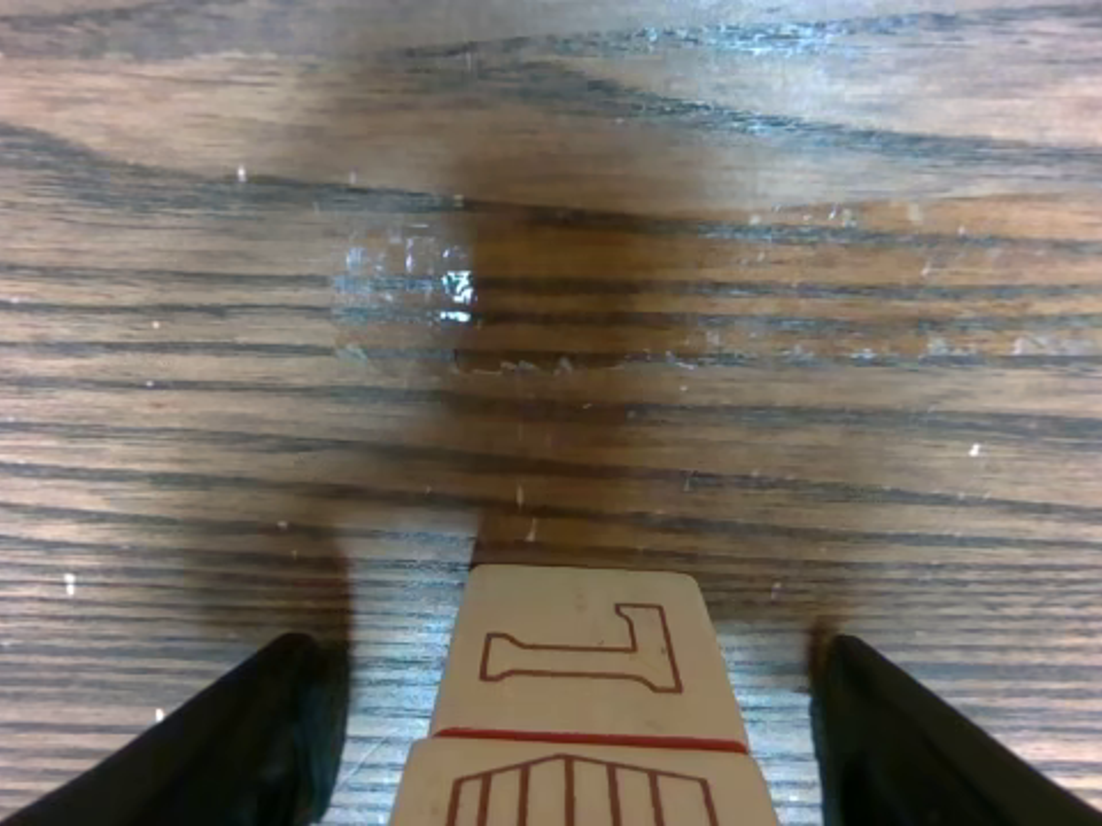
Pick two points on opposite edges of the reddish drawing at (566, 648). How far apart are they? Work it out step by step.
Real size ≈ 2.0 cm
Opposite edges: (485, 648), (671, 648)
Apparent size = 671 - 485 = 186 px
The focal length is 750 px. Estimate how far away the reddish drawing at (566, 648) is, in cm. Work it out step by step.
Distance from the camera = focal length * real size / apparent size = 750 * 2.0 / 186 = 8.1 cm
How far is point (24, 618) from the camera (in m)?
0.099
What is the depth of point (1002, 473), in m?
0.090
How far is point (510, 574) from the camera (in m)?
0.093
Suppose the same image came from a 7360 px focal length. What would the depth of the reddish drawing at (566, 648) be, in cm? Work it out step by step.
Distance from the camera = focal length * real size / apparent size = 7360 * 2.0 / 186 = 79.1 cm
